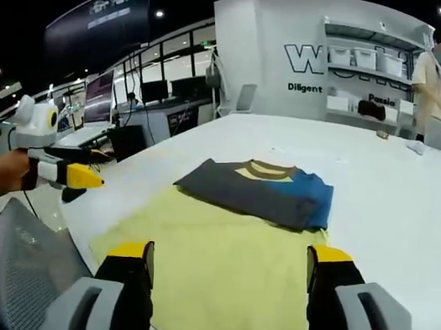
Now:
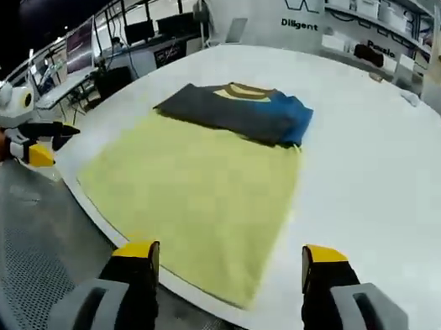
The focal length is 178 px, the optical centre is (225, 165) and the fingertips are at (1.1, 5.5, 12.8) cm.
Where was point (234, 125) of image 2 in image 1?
[260, 210]
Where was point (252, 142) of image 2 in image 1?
[280, 229]
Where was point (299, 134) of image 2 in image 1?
[324, 217]
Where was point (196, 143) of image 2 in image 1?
[222, 229]
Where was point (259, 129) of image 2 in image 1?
[285, 214]
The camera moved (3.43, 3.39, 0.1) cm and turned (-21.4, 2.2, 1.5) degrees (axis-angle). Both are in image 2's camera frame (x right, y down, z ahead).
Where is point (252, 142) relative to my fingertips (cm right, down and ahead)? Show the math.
In image 1: (280, 229)
Lens distortion: too large to triangulate
Depth by eye ~ 29.0 cm
Right of the camera ~ 4.5 cm
Down from the camera ~ -3.9 cm
Offset = (right, down, depth) - fingertips = (4.5, -3.9, 29.0) - (1.1, 5.5, 12.8) = (3.4, -9.4, 16.2) cm
Between the fingers? no
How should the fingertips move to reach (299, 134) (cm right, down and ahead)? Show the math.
In image 1: (324, 217)
Lens distortion: too large to triangulate
Depth by eye ~ 27.9 cm
Right of the camera ~ 12.5 cm
Down from the camera ~ -5.2 cm
Offset = (right, down, depth) - fingertips = (12.5, -5.2, 27.9) - (1.1, 5.5, 12.8) = (11.4, -10.7, 15.1) cm
Between the fingers? no
